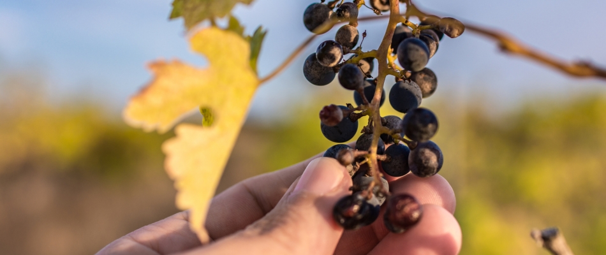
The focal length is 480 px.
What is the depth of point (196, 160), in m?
0.13
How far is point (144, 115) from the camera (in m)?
0.13
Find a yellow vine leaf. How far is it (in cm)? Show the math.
Position in the image: (210, 96)
Edges: (191, 226), (214, 27)
Apparent span = √((214 − 191)² + (226 − 27)²) = 200 px
True span ≈ 5.4 cm
Depth = focal length × true span ÷ apparent span = 480 × 5.4 ÷ 200 = 13.0 cm
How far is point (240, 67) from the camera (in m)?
0.14
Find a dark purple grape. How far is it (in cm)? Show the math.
Position in the image: (354, 211)
Edges: (332, 211), (378, 212)
Apparent span = √((378 − 332)² + (212 − 211)²) = 46 px
True span ≈ 1.5 cm
Depth = focal length × true span ÷ apparent span = 480 × 1.5 ÷ 46 = 15.7 cm
